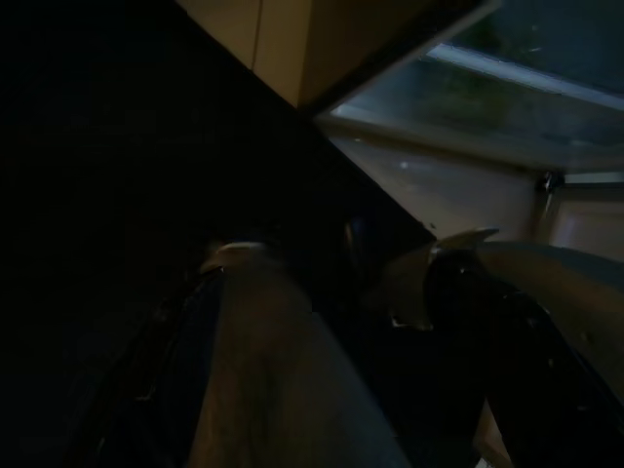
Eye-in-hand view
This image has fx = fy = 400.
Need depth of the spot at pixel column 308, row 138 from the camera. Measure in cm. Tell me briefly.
66.0 cm.
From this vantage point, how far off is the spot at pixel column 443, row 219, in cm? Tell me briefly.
Around 75.4 cm.
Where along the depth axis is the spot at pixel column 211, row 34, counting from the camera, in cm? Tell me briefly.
Roughly 62.4 cm.
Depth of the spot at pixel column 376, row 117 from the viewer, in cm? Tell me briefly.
Maybe 59.5 cm.
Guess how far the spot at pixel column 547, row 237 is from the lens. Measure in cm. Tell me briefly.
Somewhere near 78.2 cm.
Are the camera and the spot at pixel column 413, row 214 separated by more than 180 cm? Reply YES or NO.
NO
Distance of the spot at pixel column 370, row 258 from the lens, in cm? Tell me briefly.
Looks like 69.1 cm.
